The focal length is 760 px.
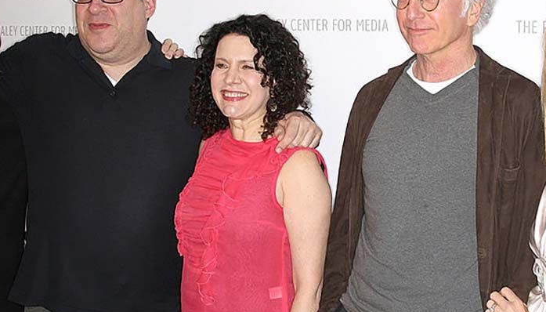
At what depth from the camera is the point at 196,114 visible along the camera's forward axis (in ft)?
7.58

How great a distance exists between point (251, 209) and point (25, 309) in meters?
0.92

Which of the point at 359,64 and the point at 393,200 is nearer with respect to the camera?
the point at 393,200

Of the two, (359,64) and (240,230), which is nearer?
(240,230)

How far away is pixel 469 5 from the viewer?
2084mm

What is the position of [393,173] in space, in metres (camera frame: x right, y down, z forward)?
(0.33, 0.05, 2.08)

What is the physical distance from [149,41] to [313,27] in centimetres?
69

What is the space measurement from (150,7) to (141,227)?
2.50 feet

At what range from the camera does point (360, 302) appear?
2.13 meters

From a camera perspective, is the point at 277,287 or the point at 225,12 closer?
the point at 277,287

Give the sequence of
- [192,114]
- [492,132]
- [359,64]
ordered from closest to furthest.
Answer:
1. [492,132]
2. [192,114]
3. [359,64]

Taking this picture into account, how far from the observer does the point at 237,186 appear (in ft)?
6.78

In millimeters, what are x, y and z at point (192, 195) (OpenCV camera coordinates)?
(-231, 113, 2163)

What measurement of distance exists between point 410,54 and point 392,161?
884 millimetres

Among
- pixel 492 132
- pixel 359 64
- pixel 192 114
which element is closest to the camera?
pixel 492 132

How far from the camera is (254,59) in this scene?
211 cm

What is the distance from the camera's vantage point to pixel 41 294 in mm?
2363

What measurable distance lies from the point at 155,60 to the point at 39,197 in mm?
575

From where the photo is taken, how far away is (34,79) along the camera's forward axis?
2494 millimetres

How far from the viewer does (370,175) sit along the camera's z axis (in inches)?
84.4

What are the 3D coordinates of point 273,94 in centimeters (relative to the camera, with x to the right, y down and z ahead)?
(0, -17, 213)

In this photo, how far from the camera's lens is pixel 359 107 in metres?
2.24

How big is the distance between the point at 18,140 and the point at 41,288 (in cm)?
51
